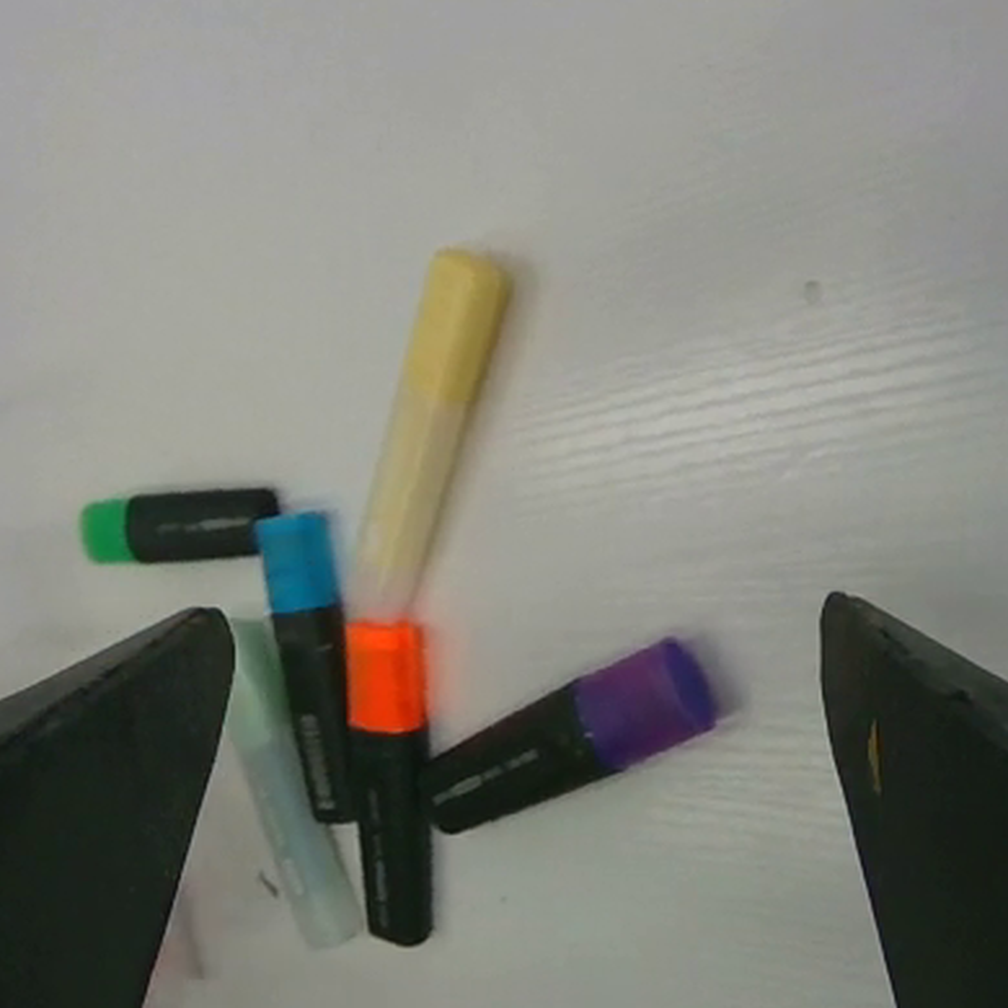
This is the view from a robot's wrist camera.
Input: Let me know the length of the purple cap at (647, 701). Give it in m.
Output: around 0.034 m
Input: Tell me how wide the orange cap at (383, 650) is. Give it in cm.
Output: Something like 2.4 cm.
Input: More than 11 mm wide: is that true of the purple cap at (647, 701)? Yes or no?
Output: Yes.
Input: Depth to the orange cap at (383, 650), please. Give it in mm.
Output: The orange cap at (383, 650) sits about 317 mm away.
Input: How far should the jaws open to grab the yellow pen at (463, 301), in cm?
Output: Close to 2.2 cm.
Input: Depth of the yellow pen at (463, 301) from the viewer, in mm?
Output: It's about 283 mm away.
